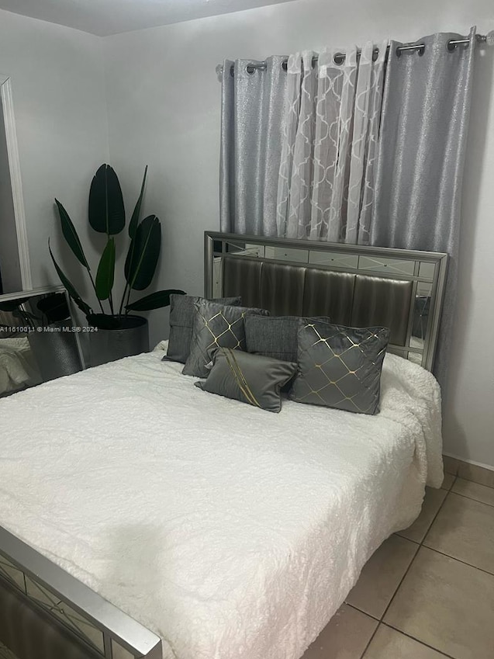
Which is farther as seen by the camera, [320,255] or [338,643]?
[320,255]

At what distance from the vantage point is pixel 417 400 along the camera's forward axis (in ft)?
7.83

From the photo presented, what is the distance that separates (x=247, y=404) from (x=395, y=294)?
96 centimetres

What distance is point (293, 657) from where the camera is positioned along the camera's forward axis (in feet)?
4.59

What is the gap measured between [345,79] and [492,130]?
75 cm

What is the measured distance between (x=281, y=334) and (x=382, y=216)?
0.82 meters

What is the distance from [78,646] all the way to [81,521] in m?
0.41

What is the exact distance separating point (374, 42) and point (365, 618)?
8.51ft

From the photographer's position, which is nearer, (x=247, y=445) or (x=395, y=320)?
(x=247, y=445)

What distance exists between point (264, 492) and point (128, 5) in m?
2.70

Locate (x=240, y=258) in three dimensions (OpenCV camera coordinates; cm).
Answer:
(-4, -44, 307)

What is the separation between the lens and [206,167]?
129 inches

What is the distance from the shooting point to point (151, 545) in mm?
1408

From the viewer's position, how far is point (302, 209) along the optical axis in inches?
111

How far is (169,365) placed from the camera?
9.18 feet

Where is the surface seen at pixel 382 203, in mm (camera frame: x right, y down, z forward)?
(701, -649, 2602)

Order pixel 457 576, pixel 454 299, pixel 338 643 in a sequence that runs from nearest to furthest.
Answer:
pixel 338 643 → pixel 457 576 → pixel 454 299

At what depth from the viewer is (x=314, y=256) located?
9.21 feet

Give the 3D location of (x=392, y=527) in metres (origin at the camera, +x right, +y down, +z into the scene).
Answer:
(0.62, 0.84, 2.13)

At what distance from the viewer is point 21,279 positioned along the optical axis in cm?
338

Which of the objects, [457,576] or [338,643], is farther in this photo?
[457,576]

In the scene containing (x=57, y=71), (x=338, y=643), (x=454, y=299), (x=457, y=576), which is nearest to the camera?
(x=338, y=643)

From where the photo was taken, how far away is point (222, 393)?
2.41m
